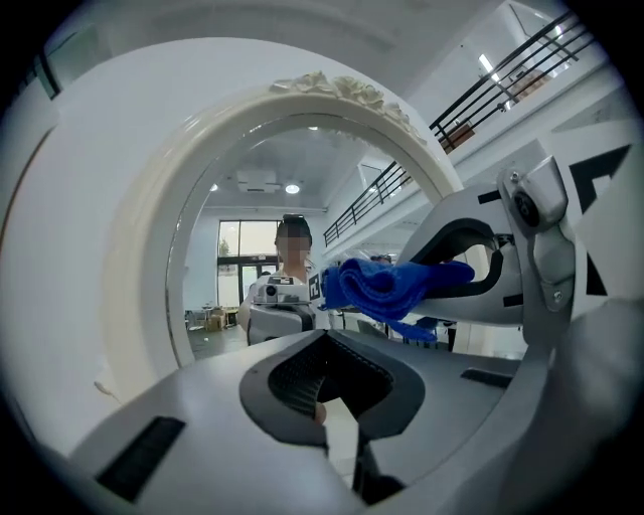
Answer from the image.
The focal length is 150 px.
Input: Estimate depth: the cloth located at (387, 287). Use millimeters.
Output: 93 mm
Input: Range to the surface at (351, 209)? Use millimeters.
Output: 5002 mm
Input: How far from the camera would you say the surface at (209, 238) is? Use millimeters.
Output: 5064 mm
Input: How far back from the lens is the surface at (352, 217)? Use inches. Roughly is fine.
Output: 196 in
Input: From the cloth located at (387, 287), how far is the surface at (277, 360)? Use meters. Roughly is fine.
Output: 0.08 m
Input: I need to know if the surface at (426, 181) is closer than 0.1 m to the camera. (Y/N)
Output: N
